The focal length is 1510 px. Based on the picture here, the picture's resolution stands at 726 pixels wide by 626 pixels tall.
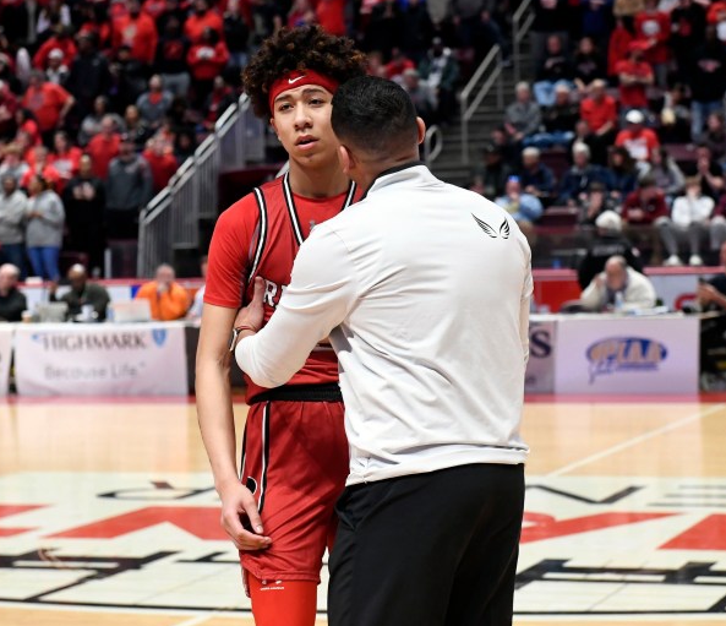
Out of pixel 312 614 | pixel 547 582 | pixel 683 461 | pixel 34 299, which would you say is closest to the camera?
pixel 312 614

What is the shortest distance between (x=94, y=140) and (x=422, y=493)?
71.7 ft

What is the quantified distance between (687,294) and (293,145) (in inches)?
567

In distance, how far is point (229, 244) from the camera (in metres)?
3.96

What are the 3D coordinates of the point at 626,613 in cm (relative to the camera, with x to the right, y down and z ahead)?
(115, 131, 659)

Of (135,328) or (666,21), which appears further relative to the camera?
(666,21)

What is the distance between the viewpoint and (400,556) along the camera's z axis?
3176 millimetres

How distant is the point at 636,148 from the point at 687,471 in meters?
10.8

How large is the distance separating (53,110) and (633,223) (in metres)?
11.6

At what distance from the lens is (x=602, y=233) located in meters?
17.5

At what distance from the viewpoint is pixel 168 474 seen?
11.1 meters

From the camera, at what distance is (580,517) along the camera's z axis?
896 cm

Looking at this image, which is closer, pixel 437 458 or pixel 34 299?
pixel 437 458

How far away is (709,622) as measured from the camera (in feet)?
20.8

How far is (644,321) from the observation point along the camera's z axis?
53.1 feet

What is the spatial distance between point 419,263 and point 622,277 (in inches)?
541

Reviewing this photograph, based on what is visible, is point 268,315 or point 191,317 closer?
point 268,315

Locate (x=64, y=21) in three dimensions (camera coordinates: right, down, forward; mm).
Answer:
(-5572, -5435, 28181)

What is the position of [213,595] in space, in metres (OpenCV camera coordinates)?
(-0.70, 1.33, 7.10)

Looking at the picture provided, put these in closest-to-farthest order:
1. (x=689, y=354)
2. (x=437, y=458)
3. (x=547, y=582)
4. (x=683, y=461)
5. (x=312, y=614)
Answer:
(x=437, y=458) < (x=312, y=614) < (x=547, y=582) < (x=683, y=461) < (x=689, y=354)

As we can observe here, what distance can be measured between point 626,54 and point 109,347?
9.62 meters

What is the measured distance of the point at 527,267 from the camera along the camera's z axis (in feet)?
11.3

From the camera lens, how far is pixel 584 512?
9127mm
